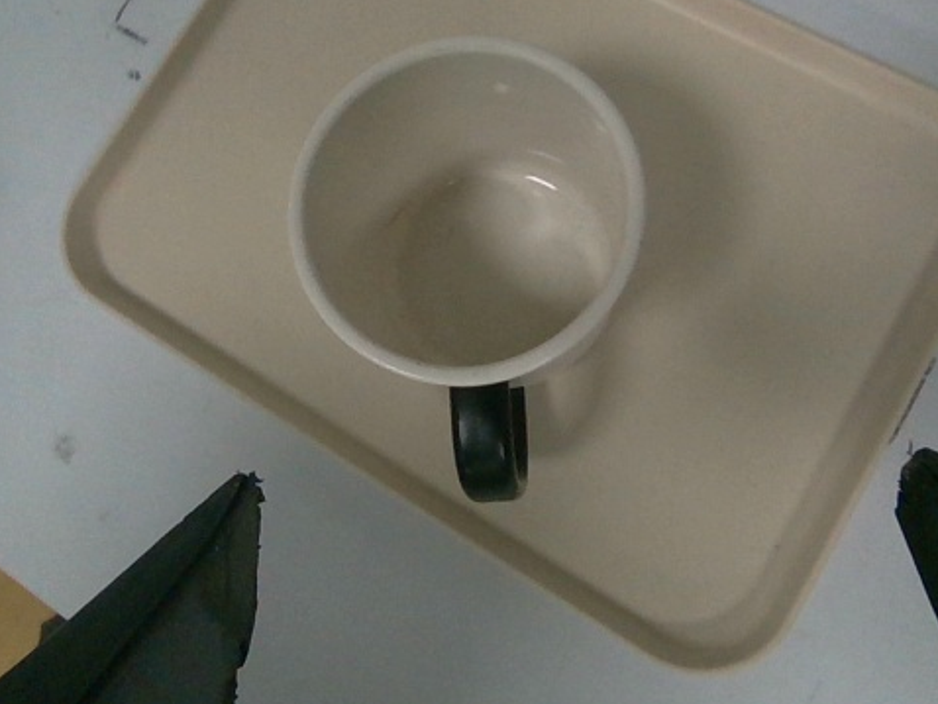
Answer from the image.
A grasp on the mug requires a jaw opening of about 97 mm.
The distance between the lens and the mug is 303 mm.
